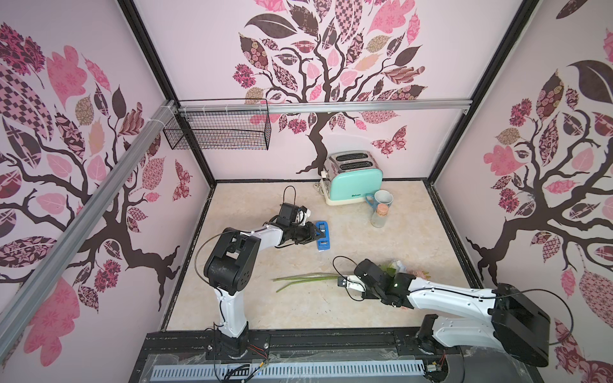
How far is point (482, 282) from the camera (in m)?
0.933
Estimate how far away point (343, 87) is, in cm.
91.1
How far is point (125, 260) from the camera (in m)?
0.698
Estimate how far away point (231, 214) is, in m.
1.095
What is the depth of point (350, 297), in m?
0.726
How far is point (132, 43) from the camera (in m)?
0.728
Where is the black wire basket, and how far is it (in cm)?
(210, 125), 96.3 cm
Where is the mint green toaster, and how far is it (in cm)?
(347, 176), 100.4 cm
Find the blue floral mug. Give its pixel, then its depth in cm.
(384, 196), 105.8 cm
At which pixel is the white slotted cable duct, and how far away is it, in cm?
(401, 366), 71.8 cm
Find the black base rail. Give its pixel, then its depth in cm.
(394, 344), 75.7 cm
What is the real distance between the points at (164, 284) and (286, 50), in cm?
96.6
